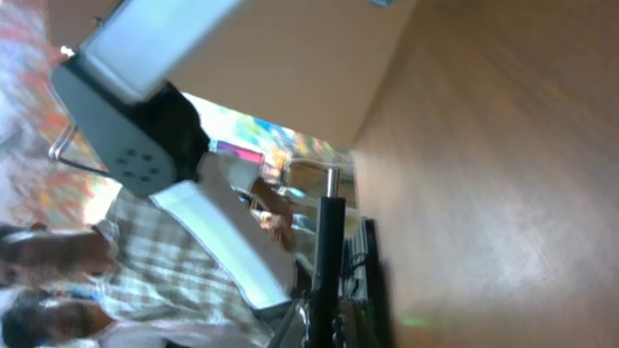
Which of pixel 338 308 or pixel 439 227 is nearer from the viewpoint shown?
pixel 338 308

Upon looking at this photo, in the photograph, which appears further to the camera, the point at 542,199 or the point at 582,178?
the point at 542,199

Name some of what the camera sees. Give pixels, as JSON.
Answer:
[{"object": "cable", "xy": [328, 277]}]

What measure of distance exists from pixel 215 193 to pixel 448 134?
0.299 metres

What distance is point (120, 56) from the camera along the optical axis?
30.4 centimetres

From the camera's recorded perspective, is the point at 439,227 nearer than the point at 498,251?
No

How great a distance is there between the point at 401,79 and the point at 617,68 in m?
0.501

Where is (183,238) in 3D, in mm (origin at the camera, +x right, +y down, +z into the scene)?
(-312, 161, 958)

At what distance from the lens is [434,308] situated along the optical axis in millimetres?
399

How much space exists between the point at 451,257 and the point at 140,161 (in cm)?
32.3

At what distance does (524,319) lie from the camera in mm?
275

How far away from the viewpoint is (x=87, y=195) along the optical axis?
3535mm

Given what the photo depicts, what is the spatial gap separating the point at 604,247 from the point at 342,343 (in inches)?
9.53

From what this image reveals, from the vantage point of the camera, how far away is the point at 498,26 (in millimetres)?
438

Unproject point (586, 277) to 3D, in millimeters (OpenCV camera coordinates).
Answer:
(179, 67, 235)

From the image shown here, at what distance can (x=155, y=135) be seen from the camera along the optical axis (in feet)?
1.122

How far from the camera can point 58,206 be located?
3.595 meters

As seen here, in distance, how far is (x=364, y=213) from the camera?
735 millimetres
